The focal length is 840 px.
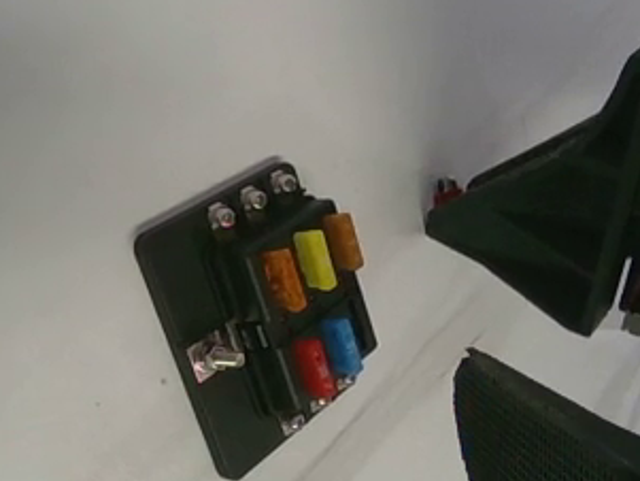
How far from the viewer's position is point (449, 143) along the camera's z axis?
1.180 ft

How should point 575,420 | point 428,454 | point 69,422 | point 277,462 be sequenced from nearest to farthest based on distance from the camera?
point 575,420 < point 69,422 < point 277,462 < point 428,454

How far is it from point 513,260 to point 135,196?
5.94 inches

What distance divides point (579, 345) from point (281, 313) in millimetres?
239

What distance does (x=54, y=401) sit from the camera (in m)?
0.22

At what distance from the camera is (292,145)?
0.29m

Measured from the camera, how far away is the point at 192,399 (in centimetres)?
25.0

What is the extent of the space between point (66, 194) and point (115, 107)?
3.1 centimetres

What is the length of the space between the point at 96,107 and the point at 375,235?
0.13 meters

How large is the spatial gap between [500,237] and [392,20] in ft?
0.31

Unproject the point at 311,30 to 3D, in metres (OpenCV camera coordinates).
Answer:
(-0.004, -0.074, 0.298)

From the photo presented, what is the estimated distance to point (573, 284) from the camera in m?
0.31

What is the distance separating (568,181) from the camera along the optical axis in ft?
0.96

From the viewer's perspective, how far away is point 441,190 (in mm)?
353

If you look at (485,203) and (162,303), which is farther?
(485,203)

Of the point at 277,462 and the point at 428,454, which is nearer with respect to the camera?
the point at 277,462

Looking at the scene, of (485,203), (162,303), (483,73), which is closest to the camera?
(162,303)

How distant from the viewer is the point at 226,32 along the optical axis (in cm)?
26.8

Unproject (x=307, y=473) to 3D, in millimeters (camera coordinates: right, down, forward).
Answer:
(-5, 81, 289)

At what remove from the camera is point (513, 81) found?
0.40m

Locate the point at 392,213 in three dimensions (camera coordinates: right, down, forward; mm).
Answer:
(27, -10, 330)

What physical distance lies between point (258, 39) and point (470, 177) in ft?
0.43

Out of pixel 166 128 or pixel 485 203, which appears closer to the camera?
pixel 166 128
